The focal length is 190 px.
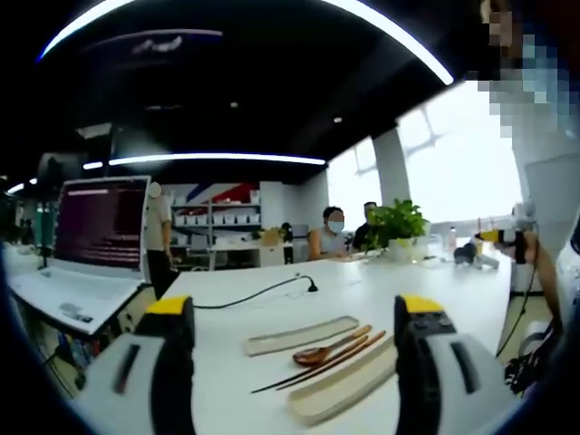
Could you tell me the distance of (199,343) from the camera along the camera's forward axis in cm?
27.3

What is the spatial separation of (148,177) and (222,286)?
522 millimetres

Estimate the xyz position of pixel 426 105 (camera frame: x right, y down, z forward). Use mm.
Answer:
(1973, -1654, 1990)

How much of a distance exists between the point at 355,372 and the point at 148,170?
229.36 inches

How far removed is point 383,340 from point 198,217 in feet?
17.04

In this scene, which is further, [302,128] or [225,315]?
[302,128]

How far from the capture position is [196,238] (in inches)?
177.36

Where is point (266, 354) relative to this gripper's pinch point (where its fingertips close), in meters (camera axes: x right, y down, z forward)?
(-0.047, 0.193, 0.139)

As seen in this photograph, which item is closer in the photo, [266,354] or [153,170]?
[266,354]

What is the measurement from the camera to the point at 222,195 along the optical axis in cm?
510.5

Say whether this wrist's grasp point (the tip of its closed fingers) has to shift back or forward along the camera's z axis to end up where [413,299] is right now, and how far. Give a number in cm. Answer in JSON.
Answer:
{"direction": "back", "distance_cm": 3.6}

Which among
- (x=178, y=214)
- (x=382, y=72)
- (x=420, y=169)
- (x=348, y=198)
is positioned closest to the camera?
(x=382, y=72)

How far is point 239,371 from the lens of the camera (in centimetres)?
21.0

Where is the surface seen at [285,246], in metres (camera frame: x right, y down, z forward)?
(-0.165, 0.525, 3.222)

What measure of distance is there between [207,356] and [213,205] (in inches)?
201.15

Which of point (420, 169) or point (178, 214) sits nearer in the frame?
point (420, 169)

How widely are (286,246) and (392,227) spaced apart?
2.40m

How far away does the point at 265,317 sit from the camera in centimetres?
42.7

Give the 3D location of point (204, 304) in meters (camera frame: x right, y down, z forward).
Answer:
(-0.279, 0.275, 0.487)

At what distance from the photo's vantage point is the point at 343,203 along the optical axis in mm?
4192

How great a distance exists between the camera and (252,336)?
32.7 cm

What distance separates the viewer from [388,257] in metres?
1.13

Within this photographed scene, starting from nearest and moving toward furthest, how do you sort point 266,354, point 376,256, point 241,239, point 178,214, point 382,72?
1. point 266,354
2. point 376,256
3. point 382,72
4. point 241,239
5. point 178,214

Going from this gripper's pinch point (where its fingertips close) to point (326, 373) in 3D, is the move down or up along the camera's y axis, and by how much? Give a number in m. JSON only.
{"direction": "down", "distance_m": 0.182}

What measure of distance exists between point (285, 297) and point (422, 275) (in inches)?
21.83

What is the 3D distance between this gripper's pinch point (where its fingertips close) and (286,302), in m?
0.46

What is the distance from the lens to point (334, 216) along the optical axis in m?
2.03
